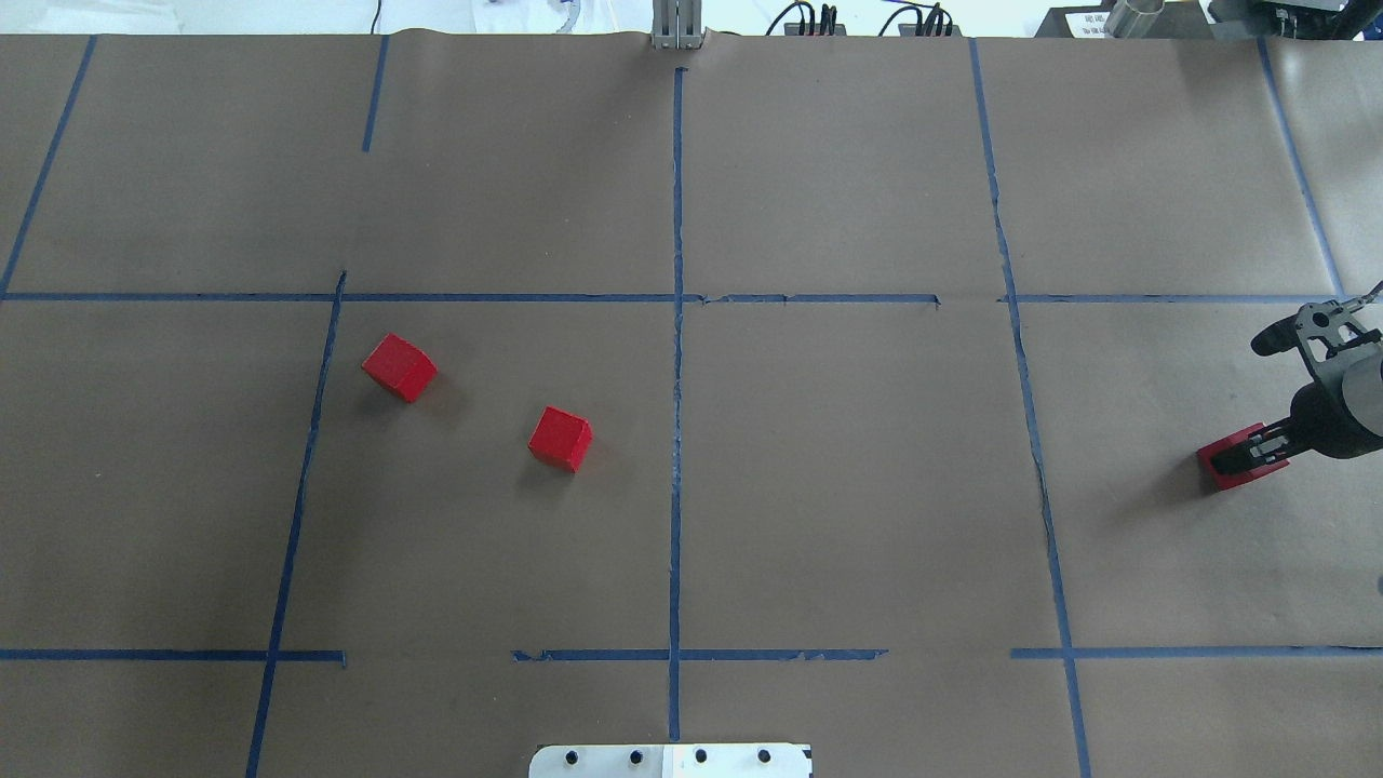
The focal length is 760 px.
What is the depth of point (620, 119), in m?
0.990
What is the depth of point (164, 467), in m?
0.821
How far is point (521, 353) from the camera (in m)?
0.871
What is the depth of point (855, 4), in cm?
120.5
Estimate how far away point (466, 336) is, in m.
0.883
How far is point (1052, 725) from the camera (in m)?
0.736
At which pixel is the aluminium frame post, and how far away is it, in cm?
(676, 25), 99.1 cm
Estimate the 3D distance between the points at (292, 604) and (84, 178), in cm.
62.7
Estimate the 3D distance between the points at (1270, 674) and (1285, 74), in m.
0.795
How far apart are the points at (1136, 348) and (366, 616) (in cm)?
89.7
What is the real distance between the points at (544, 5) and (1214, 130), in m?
0.980
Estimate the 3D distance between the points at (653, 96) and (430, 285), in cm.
38.5
